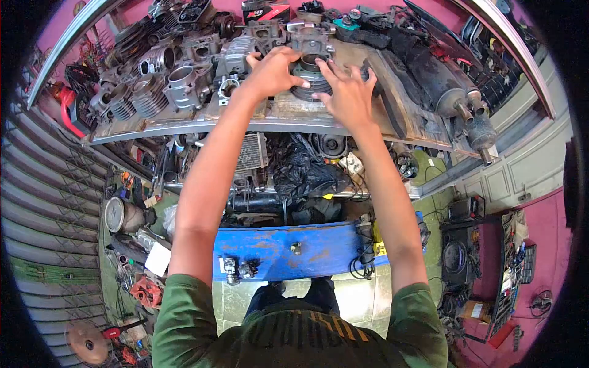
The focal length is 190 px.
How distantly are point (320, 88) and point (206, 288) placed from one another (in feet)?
1.346

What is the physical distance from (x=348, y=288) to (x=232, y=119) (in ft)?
4.414

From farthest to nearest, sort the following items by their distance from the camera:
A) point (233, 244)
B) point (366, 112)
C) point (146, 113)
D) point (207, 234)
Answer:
1. point (233, 244)
2. point (146, 113)
3. point (366, 112)
4. point (207, 234)

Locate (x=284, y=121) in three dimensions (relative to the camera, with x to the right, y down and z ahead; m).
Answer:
(-0.010, -0.143, 0.408)

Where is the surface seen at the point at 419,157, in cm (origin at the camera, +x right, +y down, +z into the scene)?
(130.8, -27.2, 156.3)

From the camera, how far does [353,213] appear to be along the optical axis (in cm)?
109.9

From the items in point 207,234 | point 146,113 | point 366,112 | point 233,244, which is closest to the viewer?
point 207,234

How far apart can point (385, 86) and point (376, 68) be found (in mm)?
72

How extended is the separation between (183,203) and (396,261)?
0.365 m

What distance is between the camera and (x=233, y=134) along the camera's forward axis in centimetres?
28.2

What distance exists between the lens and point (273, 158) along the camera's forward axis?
2.905 feet

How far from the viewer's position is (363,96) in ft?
0.999

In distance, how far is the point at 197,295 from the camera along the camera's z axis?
19.3 centimetres

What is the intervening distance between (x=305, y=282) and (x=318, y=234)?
58.4cm

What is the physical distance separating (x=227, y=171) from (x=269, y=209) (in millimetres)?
1030

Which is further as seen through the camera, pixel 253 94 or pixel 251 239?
pixel 251 239

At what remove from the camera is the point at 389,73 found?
45.8cm

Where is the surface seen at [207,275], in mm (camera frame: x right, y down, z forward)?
(-130, 145, 257)

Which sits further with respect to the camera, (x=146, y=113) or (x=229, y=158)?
(x=146, y=113)

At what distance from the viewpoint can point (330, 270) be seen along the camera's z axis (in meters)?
0.858

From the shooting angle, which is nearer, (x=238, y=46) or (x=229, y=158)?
(x=229, y=158)

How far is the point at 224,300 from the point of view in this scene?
1.180 metres

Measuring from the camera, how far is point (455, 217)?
1.235 m
